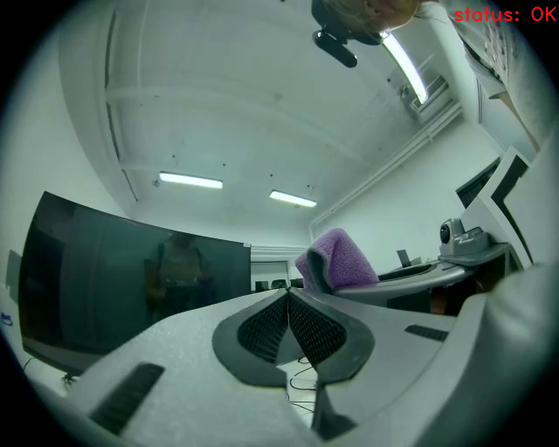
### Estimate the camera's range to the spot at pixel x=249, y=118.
It's 1.85 metres away.

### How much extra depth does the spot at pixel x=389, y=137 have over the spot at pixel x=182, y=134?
Approximately 0.41 metres.

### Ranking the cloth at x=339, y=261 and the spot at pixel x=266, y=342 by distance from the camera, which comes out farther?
That's the cloth at x=339, y=261.

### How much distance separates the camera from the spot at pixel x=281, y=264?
About 4.02 metres.

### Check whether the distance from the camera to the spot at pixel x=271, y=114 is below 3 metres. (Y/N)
Y

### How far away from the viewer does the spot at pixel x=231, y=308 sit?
About 0.07 metres from the camera.

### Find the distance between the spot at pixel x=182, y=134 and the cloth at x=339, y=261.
~3.05 metres

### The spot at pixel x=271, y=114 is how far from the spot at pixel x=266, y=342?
2.55 metres or so.

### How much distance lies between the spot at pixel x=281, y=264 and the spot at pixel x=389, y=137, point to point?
Straight line: 4.42 metres.

